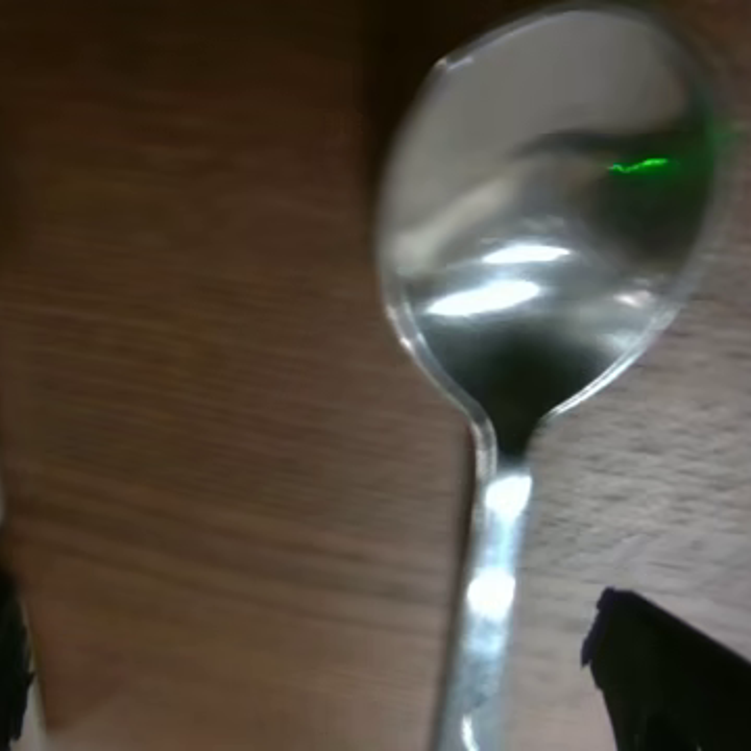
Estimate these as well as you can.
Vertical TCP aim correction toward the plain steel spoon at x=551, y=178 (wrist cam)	up
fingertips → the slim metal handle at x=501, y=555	2.2 inches
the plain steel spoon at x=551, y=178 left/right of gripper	right
